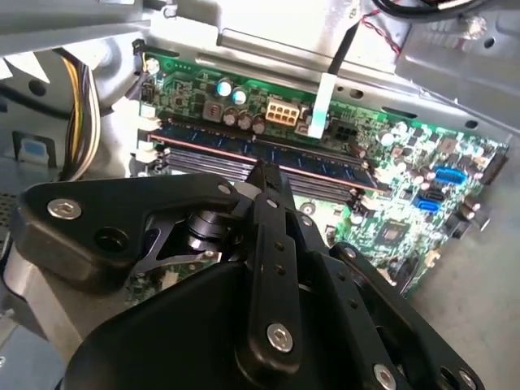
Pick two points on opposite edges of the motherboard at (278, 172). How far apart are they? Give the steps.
Actual span ≈ 24.2 cm
Opposite edges: (142, 138), (486, 224)
Apparent span = sqrt((486 - 142)^2 + (224 - 138)^2) = 355 px
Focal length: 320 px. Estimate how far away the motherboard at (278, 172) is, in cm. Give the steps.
Distance = focal length * actual span / apparent span = 320 * 24.2 / 355 = 21.8 cm
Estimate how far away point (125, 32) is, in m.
0.140
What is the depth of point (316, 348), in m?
0.072
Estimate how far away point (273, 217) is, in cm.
11.2
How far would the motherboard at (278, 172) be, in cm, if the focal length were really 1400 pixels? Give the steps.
Distance = focal length * actual span / apparent span = 1400 * 24.2 / 355 = 95.4 cm
